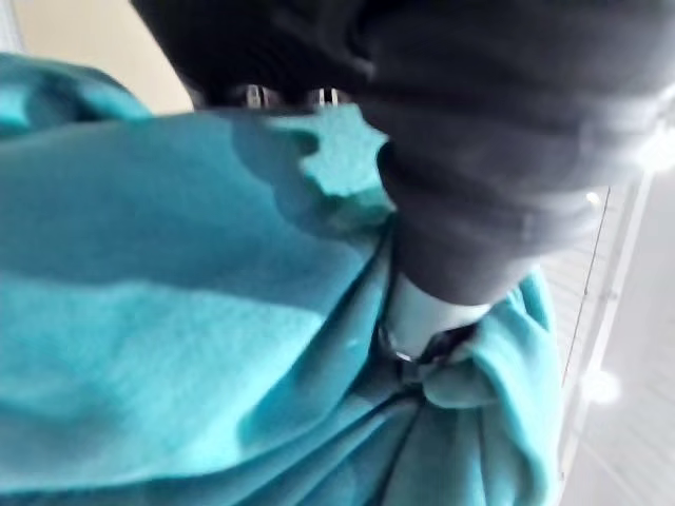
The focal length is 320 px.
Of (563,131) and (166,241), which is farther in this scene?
(166,241)

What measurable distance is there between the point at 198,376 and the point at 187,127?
52mm

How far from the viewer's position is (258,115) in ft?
0.239

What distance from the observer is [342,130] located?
0.078 metres

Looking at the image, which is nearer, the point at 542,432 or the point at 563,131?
the point at 563,131

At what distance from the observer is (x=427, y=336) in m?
0.071

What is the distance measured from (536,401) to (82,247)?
0.102 m

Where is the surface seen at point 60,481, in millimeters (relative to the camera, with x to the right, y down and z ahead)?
(-55, 42, 61)

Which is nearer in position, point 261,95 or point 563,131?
point 563,131

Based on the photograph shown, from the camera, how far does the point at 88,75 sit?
8.0cm

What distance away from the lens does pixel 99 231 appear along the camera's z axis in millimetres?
63

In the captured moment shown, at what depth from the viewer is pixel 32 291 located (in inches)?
2.25

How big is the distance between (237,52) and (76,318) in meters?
0.061

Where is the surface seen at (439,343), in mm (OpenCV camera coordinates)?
(21, 18, 72)

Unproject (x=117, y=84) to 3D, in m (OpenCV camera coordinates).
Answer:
(-0.060, -0.047, 0.084)

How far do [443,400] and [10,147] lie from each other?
10.2cm

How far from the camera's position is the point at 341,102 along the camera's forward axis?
0.073 meters

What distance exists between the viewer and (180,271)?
2.58 inches

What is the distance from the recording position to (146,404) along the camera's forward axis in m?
0.060

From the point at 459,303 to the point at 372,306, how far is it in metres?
0.018

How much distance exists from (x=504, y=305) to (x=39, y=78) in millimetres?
128
